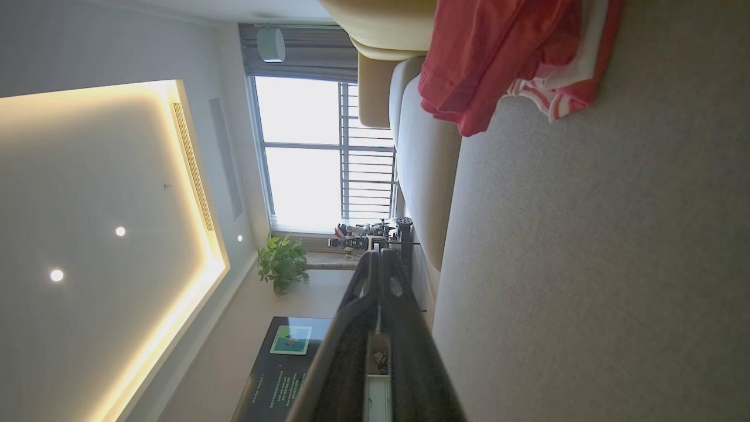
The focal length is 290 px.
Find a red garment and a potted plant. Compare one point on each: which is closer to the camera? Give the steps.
Red garment: at (495, 37), depth: about 16.7 cm
Potted plant: at (282, 261), depth: about 357.3 cm
Compare the depths: 16.7 < 357.3
Answer: red garment
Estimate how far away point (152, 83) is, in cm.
221.1
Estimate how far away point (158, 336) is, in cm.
239.8
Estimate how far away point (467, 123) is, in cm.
20.3
